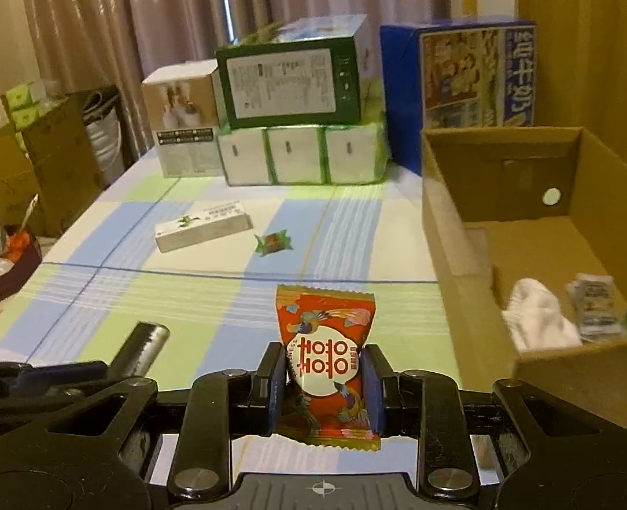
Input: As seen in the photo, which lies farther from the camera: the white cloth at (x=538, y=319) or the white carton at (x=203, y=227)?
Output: white carton
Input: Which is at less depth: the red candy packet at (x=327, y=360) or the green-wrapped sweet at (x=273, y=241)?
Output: red candy packet
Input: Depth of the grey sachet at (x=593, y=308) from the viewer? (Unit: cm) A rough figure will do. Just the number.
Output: 36
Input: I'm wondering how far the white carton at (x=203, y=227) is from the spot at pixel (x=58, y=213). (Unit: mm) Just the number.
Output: 972
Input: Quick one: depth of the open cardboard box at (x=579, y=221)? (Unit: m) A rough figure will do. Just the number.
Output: 0.49
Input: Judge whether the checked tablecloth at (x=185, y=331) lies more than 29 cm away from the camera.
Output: yes
